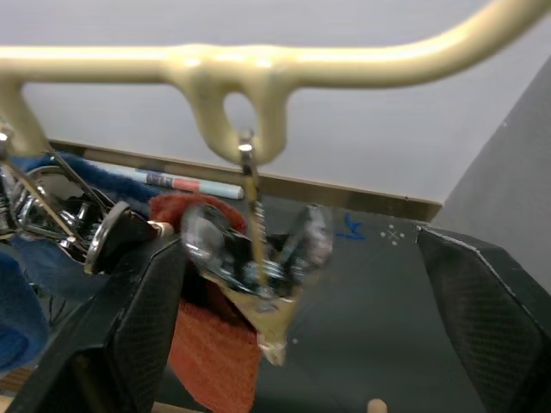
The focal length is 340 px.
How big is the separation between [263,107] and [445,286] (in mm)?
66

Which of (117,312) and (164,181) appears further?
(164,181)

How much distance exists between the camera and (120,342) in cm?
6.1

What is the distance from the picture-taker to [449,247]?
88 mm

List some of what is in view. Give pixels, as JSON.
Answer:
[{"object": "empty metal clip", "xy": [257, 258]}]

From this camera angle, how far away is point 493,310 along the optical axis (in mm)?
69

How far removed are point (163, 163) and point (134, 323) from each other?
100.8 centimetres

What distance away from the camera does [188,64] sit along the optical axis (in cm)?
6.6

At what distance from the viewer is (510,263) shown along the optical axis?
0.249 feet

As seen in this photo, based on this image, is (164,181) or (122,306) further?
(164,181)

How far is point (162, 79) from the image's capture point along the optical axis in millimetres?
71

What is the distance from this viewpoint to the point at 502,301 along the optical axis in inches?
2.64

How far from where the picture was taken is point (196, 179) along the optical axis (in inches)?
39.91

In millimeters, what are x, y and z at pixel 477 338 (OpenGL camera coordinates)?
(45, -30, -75)

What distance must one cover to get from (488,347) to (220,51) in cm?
8.4

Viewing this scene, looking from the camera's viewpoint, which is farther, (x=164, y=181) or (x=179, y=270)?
(x=164, y=181)

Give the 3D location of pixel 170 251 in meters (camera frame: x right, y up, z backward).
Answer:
(-0.027, -0.012, -0.086)
